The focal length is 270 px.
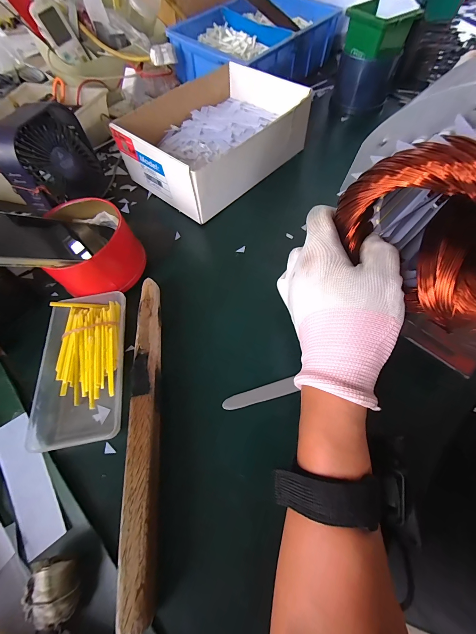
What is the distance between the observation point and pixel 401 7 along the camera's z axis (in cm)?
42.0

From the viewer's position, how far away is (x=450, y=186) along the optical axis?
0.446ft

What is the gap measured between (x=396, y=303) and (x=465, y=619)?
36.7 centimetres

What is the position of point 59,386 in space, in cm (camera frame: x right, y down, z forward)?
(-17.6, 6.9, 26.3)

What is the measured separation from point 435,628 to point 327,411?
1.175 ft

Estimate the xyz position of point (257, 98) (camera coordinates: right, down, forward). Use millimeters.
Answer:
(33, -364, 441)

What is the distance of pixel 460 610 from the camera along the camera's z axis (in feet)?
0.92

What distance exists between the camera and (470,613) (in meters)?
0.28

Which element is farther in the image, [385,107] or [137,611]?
[385,107]

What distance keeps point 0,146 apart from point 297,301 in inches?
14.39

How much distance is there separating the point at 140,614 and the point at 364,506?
0.16 m

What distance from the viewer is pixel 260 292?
1.132ft

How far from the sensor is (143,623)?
16.8cm

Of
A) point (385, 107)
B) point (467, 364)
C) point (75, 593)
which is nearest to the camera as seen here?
point (75, 593)

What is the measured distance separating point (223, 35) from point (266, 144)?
0.39 meters

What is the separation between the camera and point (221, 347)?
0.33 metres

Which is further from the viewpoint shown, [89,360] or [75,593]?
[89,360]

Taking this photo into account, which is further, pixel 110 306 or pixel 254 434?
pixel 110 306

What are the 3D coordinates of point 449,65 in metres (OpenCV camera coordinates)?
(0.403, -0.482, 0.508)

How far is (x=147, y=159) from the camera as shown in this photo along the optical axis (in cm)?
35.0

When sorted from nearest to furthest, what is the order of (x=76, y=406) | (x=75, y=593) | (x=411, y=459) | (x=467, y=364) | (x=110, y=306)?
(x=75, y=593) → (x=467, y=364) → (x=76, y=406) → (x=110, y=306) → (x=411, y=459)

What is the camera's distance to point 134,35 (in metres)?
0.52

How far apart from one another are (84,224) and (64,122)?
15.4cm
